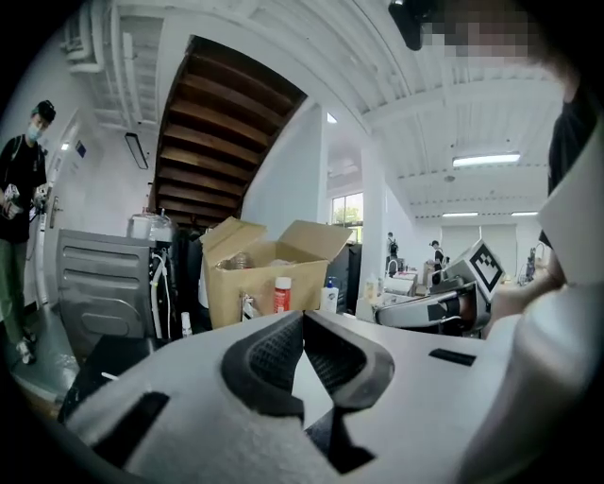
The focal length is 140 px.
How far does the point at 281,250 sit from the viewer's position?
1.093 m

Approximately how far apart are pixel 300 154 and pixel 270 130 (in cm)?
58.4

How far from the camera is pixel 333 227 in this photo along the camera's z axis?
3.082ft

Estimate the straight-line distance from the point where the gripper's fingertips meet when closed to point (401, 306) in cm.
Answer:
12.5

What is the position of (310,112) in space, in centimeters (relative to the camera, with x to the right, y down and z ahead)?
(9.0, -146.1, 129.0)

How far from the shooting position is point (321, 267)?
0.706 metres

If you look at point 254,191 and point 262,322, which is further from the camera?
point 254,191

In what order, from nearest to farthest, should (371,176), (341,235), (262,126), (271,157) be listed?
(341,235) < (262,126) < (371,176) < (271,157)

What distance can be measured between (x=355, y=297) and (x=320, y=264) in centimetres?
126.1

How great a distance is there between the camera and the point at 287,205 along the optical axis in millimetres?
1383

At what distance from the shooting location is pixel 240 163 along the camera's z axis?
167.1cm

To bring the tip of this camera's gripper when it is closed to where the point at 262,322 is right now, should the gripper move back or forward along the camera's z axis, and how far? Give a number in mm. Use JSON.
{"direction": "back", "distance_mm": 25}

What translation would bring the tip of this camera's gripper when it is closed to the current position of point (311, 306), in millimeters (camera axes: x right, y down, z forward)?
(45, 298, 610)

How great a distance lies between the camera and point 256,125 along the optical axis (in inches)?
52.55

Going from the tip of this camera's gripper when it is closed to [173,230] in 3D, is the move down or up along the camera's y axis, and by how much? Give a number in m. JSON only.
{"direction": "up", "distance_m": 0.159}

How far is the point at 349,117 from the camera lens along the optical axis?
48.88 inches

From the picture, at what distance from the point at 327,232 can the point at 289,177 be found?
83.4 centimetres

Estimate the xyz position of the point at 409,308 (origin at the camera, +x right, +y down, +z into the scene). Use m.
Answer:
(0.131, 0.083, 0.141)

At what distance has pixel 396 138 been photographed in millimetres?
1646

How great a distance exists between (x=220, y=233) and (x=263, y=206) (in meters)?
1.122

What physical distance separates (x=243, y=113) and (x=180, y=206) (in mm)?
1567

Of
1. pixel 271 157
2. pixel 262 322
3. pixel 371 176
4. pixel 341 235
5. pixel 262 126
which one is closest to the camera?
pixel 262 322

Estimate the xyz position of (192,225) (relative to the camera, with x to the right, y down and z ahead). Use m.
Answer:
(-1.710, -0.242, 1.915)

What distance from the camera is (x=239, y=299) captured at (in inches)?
18.32

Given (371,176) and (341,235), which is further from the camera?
(371,176)

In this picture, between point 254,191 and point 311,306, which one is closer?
point 311,306

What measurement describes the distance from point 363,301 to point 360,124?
1.858 meters
